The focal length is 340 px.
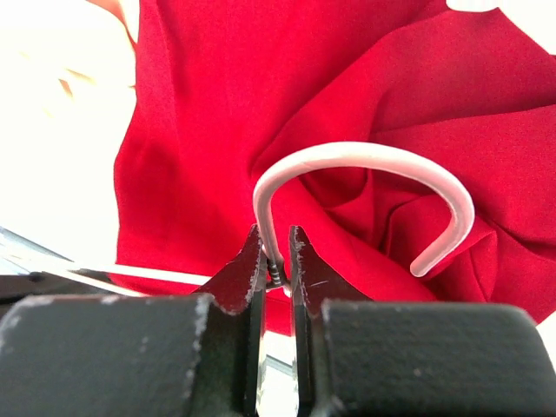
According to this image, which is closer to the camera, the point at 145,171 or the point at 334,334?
the point at 334,334

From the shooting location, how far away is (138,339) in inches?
1.48

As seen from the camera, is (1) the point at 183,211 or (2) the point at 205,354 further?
(1) the point at 183,211

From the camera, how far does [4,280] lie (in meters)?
0.267

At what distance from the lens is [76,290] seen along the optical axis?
0.294 meters

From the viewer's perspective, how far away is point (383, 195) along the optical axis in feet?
0.789

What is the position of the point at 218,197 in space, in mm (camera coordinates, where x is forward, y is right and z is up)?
(311, -58, 12)

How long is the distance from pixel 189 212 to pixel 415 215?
7.91 inches

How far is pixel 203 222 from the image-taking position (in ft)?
1.059

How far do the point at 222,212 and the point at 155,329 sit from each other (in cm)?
27.9

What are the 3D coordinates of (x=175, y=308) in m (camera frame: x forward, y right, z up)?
(0.039, -0.012, -0.011)

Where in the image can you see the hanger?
[365,149]

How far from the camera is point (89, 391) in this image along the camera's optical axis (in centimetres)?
3.6

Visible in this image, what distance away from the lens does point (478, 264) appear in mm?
238

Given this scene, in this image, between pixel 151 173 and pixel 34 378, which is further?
pixel 151 173

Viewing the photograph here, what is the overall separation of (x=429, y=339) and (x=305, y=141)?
221 millimetres

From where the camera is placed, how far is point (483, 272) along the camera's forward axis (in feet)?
0.783
